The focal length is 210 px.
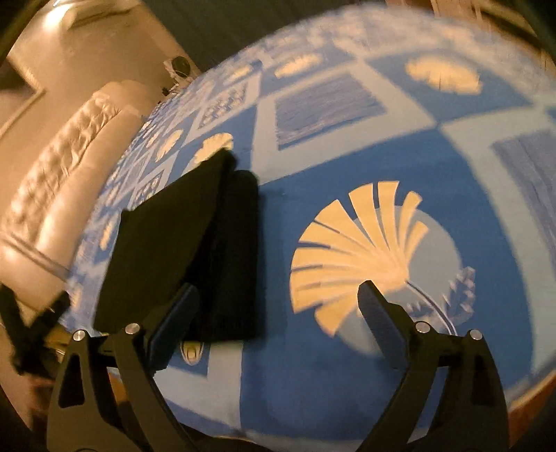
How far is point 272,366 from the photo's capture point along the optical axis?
0.443ft

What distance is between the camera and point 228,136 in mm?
359

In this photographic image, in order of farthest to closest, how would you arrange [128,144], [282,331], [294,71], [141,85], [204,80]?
[141,85] > [128,144] > [204,80] > [294,71] > [282,331]

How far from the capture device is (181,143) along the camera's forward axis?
492 millimetres

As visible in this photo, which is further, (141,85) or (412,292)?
(141,85)

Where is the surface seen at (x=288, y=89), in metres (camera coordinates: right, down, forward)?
(0.018, -0.258, 0.352)

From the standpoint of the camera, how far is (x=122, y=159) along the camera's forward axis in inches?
40.16

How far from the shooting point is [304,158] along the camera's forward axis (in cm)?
22.8

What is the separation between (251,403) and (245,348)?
0.049m

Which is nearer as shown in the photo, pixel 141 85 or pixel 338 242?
pixel 338 242

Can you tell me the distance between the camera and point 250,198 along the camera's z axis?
0.661ft

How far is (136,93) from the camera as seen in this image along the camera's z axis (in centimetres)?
124.4

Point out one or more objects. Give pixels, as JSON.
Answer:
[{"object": "pants", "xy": [195, 250]}]

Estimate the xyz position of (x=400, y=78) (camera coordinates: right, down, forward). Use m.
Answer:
(0.181, -0.216, 0.223)

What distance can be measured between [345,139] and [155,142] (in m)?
0.795

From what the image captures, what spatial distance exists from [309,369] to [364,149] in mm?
201

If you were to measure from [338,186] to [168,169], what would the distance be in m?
0.411

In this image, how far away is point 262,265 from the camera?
0.186 metres
